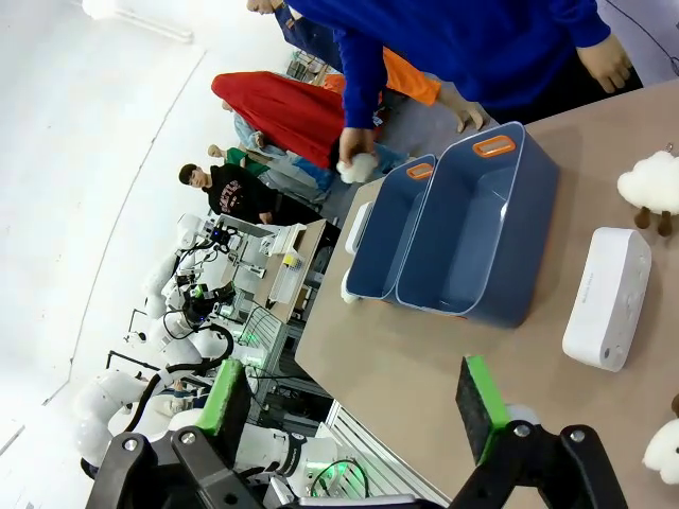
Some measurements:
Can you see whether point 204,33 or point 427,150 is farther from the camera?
Point 204,33
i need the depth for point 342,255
1.1 m
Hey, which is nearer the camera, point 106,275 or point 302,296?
Point 302,296
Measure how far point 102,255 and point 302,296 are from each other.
3.9 m
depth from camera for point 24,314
3.8 m
